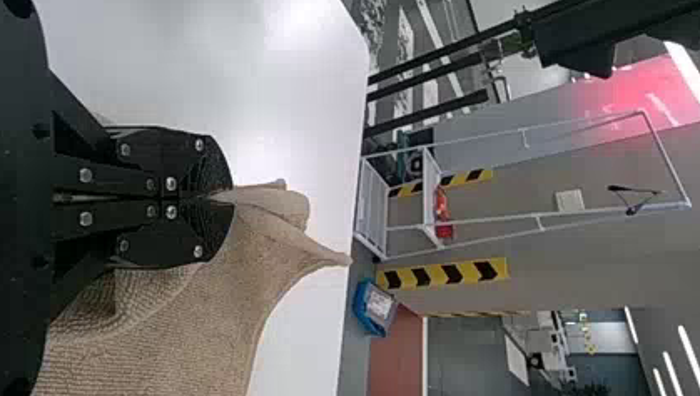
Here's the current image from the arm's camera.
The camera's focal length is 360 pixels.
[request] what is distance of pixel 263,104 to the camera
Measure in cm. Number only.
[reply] 43.0
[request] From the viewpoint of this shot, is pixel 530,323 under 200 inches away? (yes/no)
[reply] No
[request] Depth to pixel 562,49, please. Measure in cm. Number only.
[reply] 166.2
